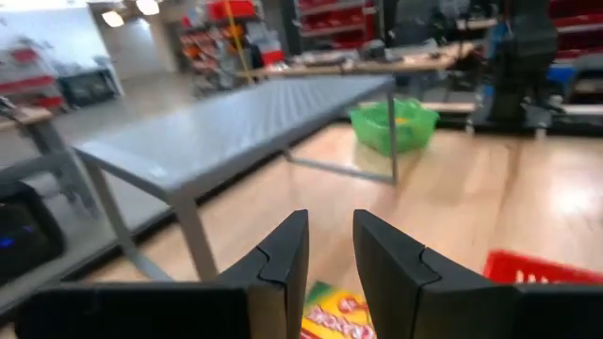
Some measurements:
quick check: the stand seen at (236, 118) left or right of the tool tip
Hmm, left.
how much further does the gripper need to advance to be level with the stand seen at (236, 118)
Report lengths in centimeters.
The stand seen at (236, 118) is 23.1 cm ahead.
